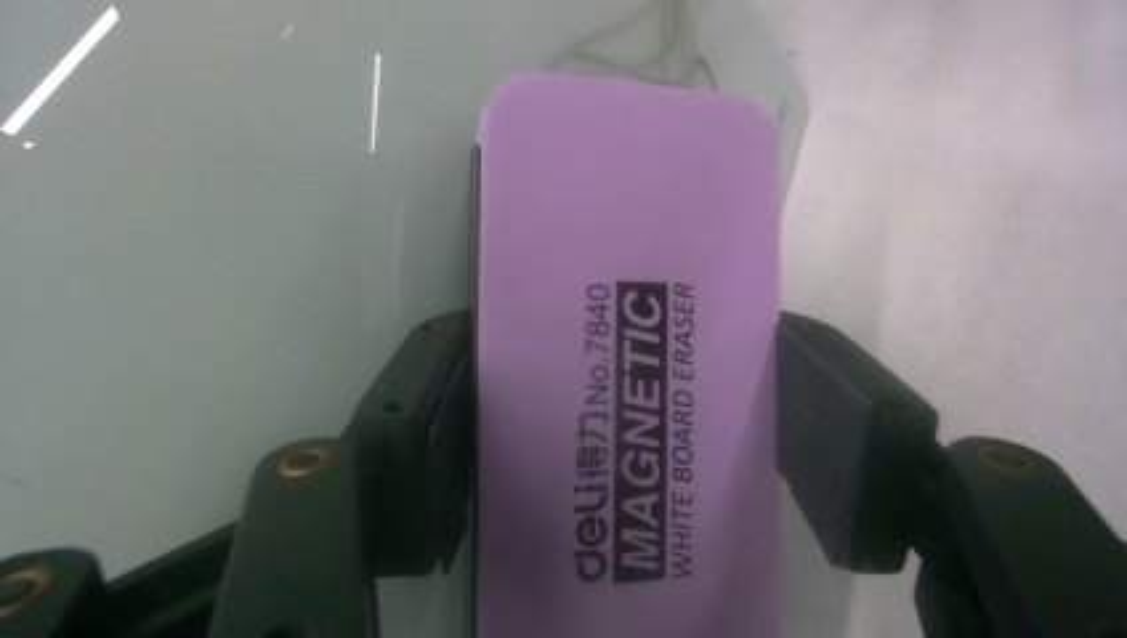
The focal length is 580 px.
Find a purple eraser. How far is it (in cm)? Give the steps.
Pixel: (628, 232)
Endpoints: (477, 357), (772, 357)
Span in the image = 772 - 477 = 295 px
Physical span ≈ 4.3 cm
Distance = focal length * physical span / span in the image = 580 * 4.3 / 295 = 8.5 cm
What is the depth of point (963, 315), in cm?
15.3
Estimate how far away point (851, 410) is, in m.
0.068
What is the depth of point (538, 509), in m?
0.076
